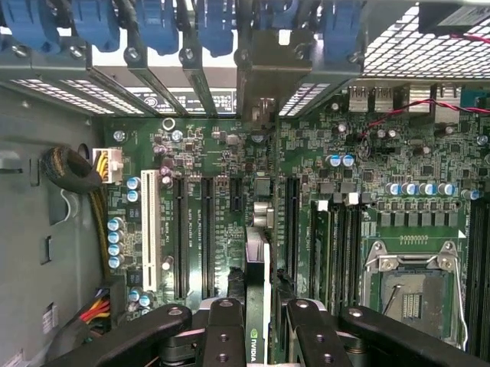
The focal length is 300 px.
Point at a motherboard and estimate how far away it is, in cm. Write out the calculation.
Pixel: (360, 206)
Opposite edges: (109, 247), (473, 219)
Apparent span = sqrt((473 - 109)**2 + (247 - 219)**2) = 365 px
Physical span ~ 27.4 cm
Distance from the camera = focal length * physical span / apparent span = 300 * 27.4 / 365 = 22.5 cm
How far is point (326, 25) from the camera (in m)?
0.10
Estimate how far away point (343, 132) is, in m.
0.22
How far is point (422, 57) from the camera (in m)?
0.15
